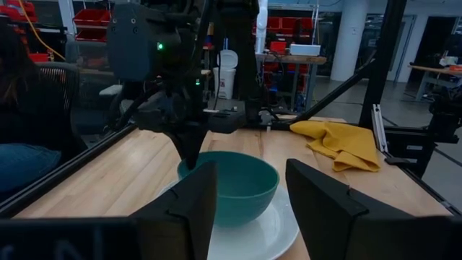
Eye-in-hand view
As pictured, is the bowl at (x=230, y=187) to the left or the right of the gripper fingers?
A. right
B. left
B
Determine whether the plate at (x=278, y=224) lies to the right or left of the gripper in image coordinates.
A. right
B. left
A
